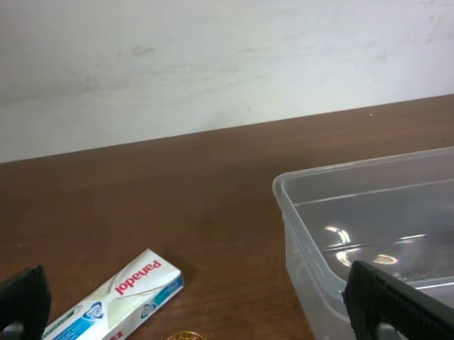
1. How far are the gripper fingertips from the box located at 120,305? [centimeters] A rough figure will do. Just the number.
19
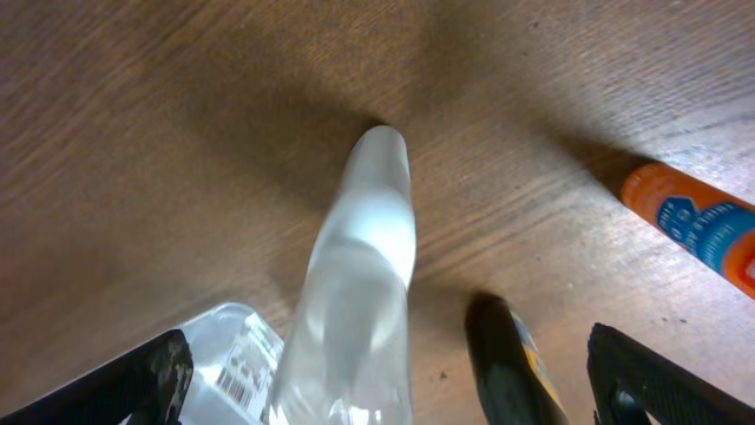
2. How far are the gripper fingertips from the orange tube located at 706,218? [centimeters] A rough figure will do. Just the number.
14
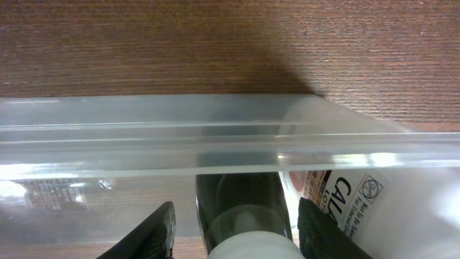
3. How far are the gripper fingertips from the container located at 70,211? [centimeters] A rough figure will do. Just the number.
14
